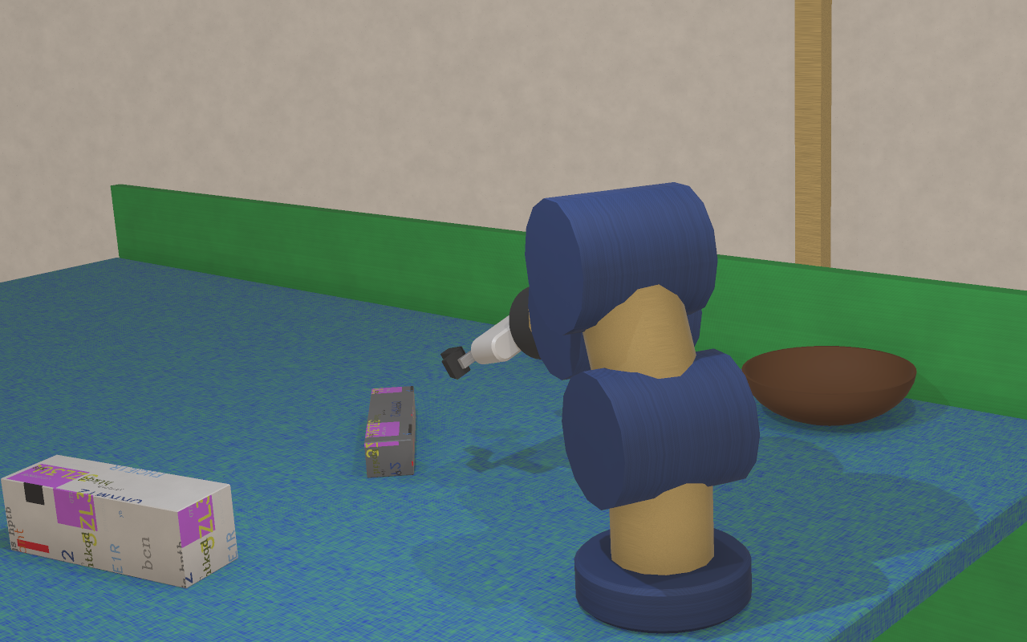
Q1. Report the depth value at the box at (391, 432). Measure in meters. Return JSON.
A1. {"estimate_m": 1.40}

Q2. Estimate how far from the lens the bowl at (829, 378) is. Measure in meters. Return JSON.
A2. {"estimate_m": 1.56}

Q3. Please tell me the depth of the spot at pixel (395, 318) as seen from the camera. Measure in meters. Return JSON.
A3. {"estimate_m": 1.99}

